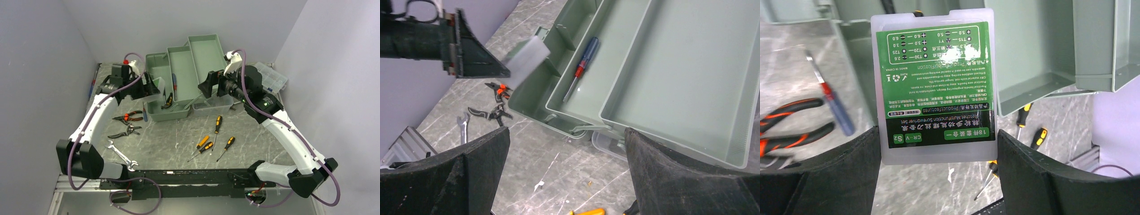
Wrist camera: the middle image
hand lateral shift for the blue-handled screwdriver seen at 584,58	right: 3 cm
the blue-handled screwdriver seen at 584,58 approach depth from the gripper tips	27 cm
